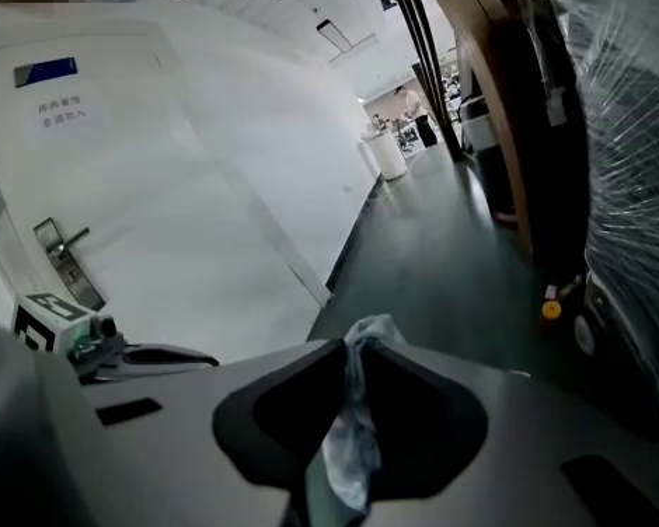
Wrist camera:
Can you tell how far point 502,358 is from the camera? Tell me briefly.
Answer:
Looks like 1.8 feet.
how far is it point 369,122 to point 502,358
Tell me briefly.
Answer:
Close to 15.6 feet.
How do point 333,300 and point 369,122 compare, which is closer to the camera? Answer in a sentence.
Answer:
Point 333,300 is in front.
